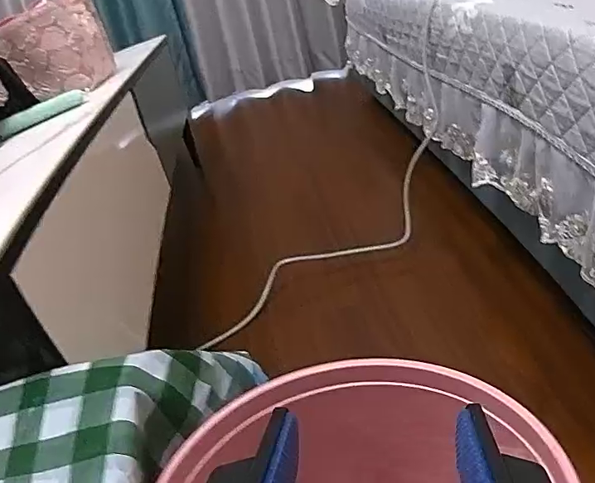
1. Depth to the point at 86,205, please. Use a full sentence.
The estimated depth of the point at 86,205 from the camera is 50 centimetres.
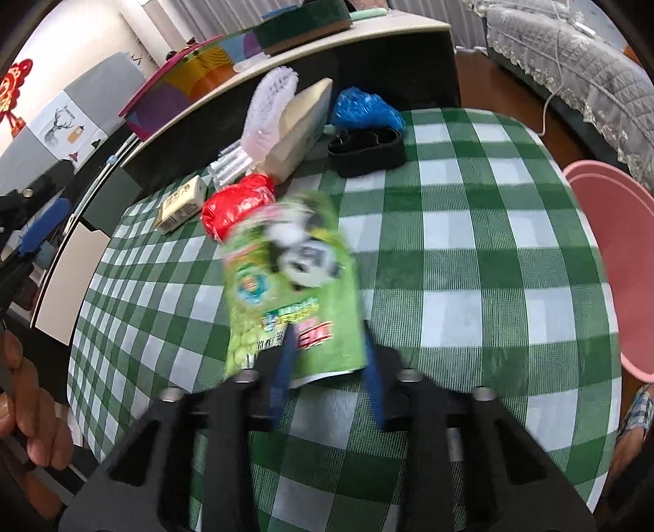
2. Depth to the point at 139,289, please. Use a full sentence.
The estimated depth of the point at 139,289 from the camera is 25 centimetres.
